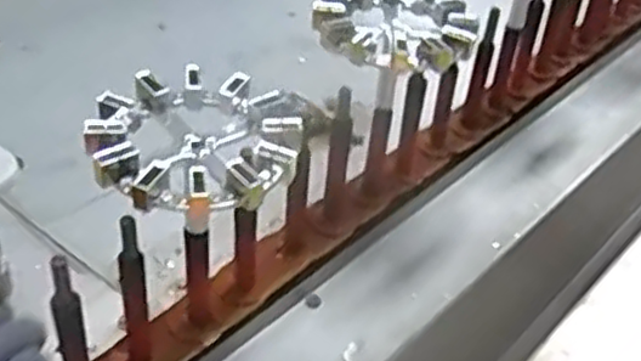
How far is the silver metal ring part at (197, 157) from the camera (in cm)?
51.6
